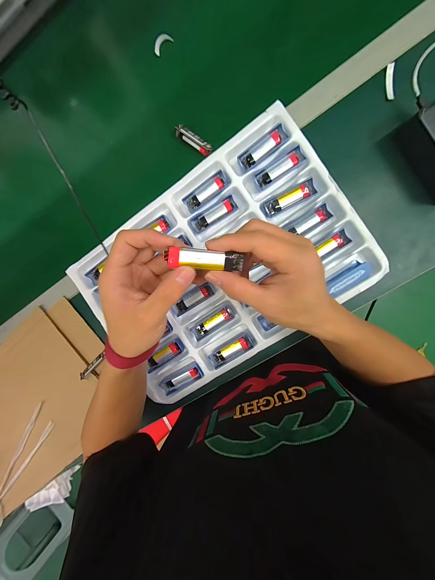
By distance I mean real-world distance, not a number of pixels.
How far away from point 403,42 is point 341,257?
1.025ft

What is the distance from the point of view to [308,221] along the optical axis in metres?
0.330

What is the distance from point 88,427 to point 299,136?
0.518 m

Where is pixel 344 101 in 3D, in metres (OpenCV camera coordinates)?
(0.196, -0.291, 0.325)

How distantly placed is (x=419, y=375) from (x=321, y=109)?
402mm

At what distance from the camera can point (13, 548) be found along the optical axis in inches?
39.53

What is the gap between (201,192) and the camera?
0.348 meters

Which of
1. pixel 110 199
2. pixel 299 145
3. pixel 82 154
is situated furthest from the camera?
pixel 110 199

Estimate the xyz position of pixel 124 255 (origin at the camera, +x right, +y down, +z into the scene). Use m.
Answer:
(-0.080, -0.029, 0.179)

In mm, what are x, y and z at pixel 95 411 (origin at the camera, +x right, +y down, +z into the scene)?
(-162, 161, 278)

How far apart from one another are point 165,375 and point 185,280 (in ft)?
0.962

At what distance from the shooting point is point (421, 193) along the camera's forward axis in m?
0.315

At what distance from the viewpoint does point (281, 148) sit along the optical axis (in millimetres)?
325

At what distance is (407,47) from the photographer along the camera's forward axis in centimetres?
30.1

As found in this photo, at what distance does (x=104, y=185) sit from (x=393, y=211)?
930 mm

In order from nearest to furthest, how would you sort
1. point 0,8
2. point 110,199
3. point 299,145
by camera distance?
point 299,145
point 0,8
point 110,199

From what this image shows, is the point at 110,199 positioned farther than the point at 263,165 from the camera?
Yes

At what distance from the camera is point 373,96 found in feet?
1.040

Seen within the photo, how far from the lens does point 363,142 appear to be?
0.334m

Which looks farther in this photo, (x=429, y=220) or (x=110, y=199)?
(x=110, y=199)

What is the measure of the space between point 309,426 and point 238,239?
0.206 meters

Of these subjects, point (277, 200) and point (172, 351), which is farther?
point (172, 351)

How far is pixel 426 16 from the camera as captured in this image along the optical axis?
294 mm
